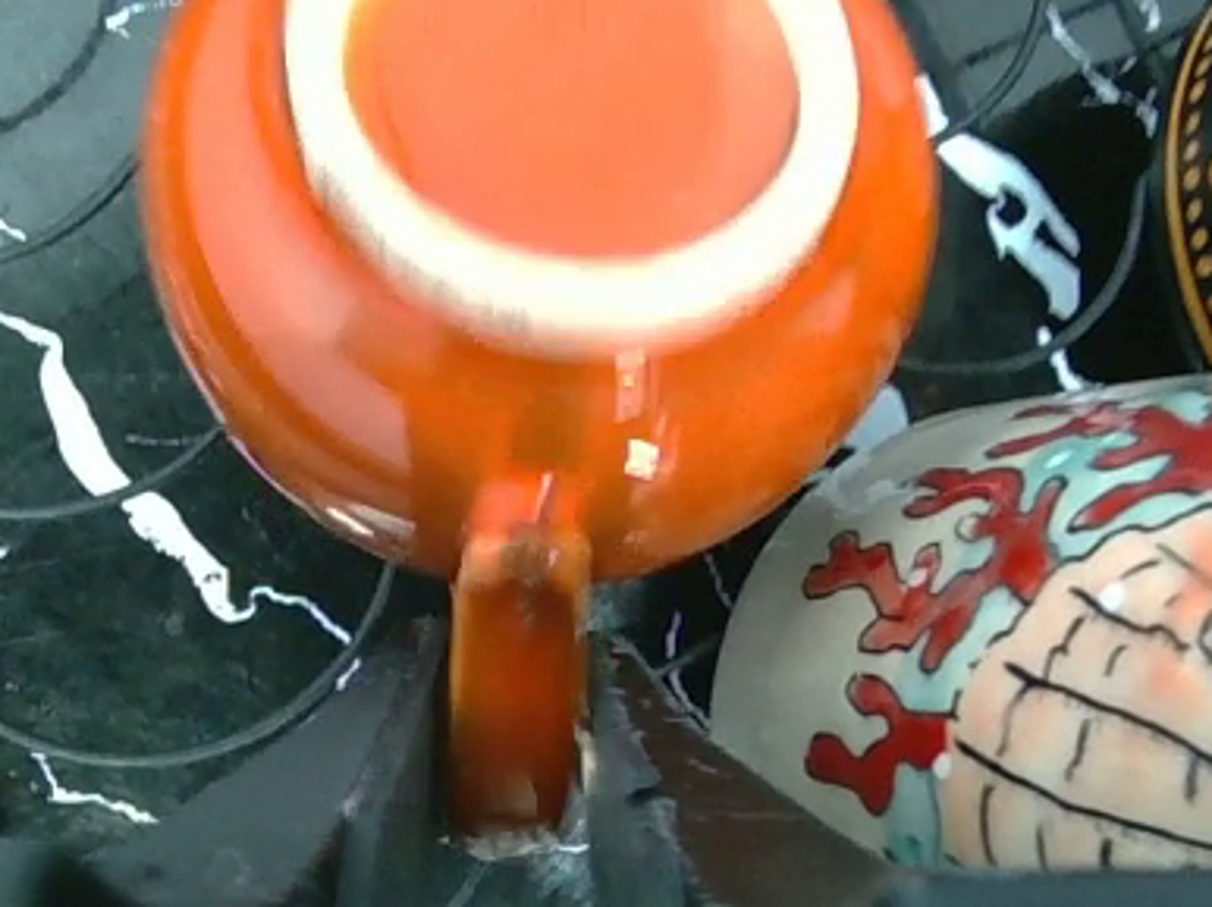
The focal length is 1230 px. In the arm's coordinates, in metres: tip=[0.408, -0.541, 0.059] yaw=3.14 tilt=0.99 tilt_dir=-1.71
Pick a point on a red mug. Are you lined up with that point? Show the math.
Red mug: at (541, 149)
Where the gripper would land if it went straight down: (513, 662)
Error right in the image: about -0.007 m, after correcting for the viewing angle (in raw pixels, the point is right of the landing spot)
Error up in the image: about 0.046 m
Image right, in the arm's axes = (cos(yaw), sin(yaw)) = (cos(3.14), sin(3.14)) = (-1.000, 0.002)
Image up, in the arm's axes = (-sin(yaw), cos(yaw)) = (-0.002, -1.000)
Move = error right * image right + error up * image up = -0.007 * (-1.000, 0.002) + 0.046 * (-0.002, -1.000) = (0.007, -0.046) m
Target = tip + move = (0.408, -0.541) + (0.007, -0.046) = (0.415, -0.587) m
Length of the move = sqrt(0.007^2 + (-0.046)^2) = 0.047 m
Lined up (within 0.02 m)? 0.047 >= 0.02, so no
